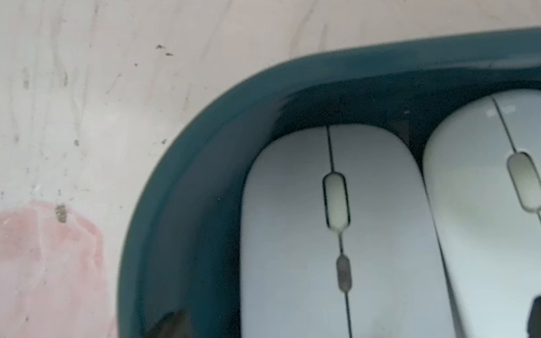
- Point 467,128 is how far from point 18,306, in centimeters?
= 17.0
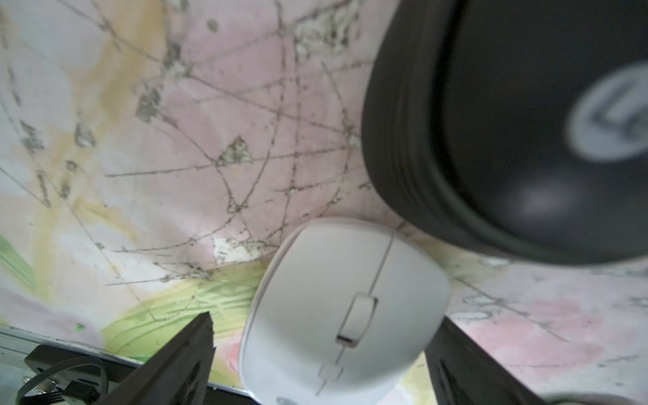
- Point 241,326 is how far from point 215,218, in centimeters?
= 6.9
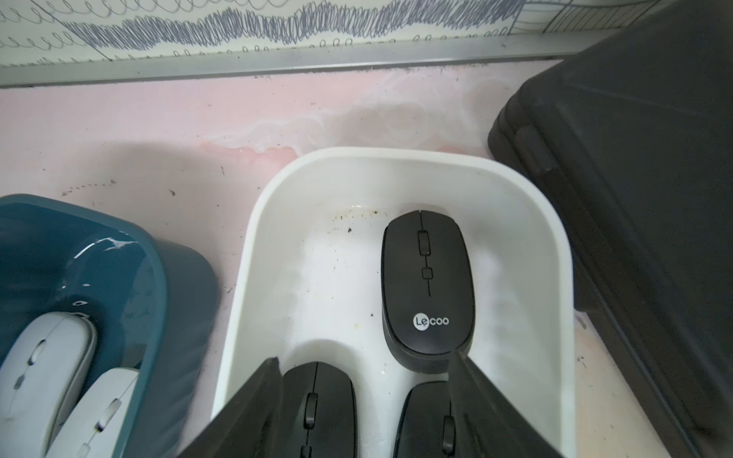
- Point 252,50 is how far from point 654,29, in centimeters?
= 29.8
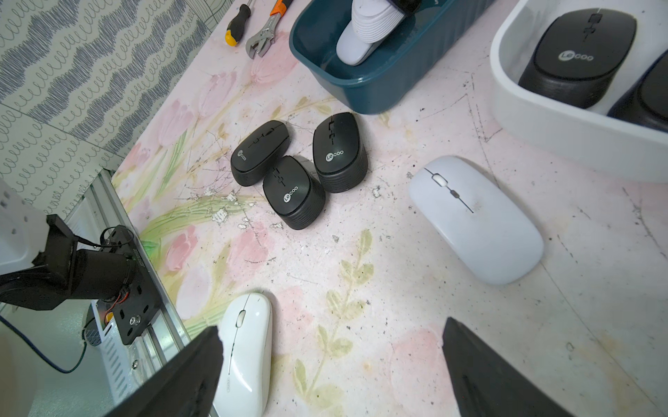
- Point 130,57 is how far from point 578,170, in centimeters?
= 73.1
